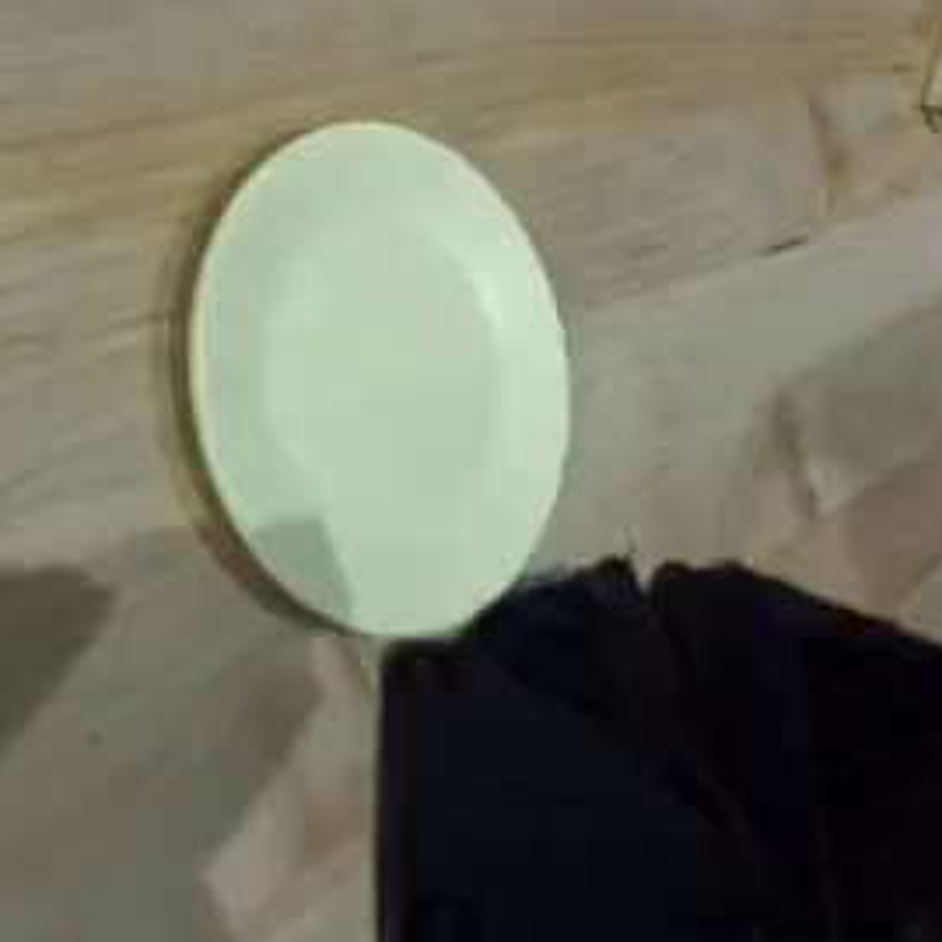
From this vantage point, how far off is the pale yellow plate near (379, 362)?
29.2 centimetres, roughly.
